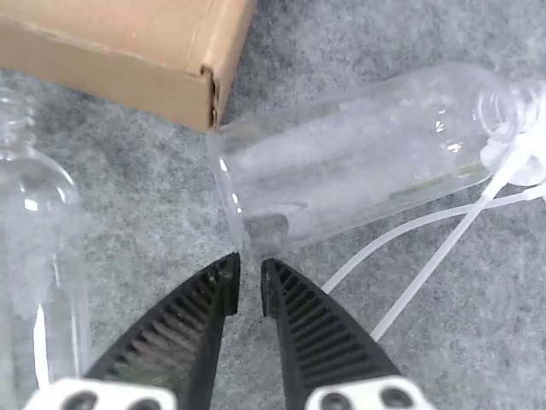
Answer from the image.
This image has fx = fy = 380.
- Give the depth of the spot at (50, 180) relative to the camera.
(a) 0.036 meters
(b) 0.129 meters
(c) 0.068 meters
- (b) 0.129 meters
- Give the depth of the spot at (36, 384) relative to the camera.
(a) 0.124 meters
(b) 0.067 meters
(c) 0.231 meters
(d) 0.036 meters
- (a) 0.124 meters
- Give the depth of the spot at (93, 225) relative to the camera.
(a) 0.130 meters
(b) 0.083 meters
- (a) 0.130 meters
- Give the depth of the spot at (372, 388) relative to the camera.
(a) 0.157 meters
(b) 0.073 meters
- (b) 0.073 meters
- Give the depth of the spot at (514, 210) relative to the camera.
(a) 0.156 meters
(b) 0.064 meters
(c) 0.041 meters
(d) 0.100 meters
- (a) 0.156 meters
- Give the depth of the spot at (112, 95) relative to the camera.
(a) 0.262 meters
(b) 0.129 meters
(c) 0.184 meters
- (b) 0.129 meters
